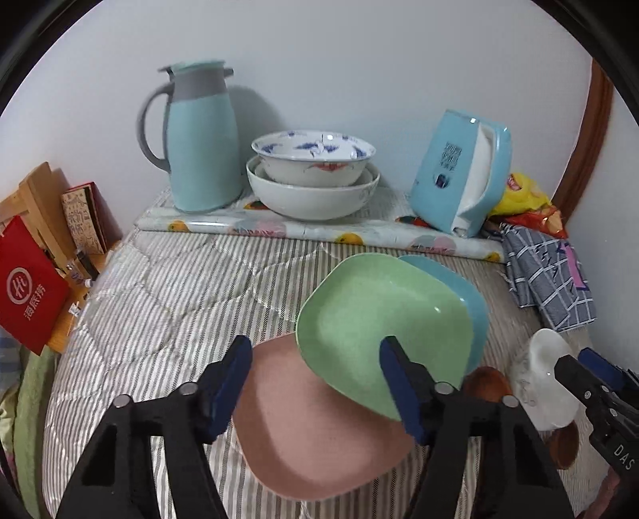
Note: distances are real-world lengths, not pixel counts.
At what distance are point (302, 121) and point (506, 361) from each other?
488mm

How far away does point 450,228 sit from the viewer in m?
0.345

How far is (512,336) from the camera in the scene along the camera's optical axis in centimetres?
24.9

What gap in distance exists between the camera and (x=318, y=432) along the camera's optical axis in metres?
0.176

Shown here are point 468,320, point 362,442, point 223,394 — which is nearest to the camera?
point 223,394

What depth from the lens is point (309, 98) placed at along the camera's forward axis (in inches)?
13.49

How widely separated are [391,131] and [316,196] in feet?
0.815

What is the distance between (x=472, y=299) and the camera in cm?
25.8

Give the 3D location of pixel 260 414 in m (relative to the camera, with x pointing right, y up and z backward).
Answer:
(-0.047, -0.116, -0.182)

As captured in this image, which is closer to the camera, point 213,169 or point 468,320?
point 468,320

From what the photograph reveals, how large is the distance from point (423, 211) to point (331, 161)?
196mm

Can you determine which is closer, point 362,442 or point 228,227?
point 362,442

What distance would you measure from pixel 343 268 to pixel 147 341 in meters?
0.223

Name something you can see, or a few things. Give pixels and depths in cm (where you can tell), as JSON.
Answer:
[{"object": "blue kettle", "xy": [459, 176], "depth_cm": 29.5}, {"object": "pink plate", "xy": [319, 439], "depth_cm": 17.2}, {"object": "red bag", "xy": [28, 287]}, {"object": "blue plate", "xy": [467, 292], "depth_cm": 26.5}, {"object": "table", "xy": [168, 304], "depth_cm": 24.9}, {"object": "teal jug", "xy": [199, 139], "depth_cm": 27.5}]

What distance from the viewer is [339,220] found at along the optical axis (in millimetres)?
346

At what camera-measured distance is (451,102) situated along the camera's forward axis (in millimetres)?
318

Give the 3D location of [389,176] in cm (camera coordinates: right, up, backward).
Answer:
(14.9, 20.3, -45.0)

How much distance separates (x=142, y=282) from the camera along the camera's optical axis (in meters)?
0.265
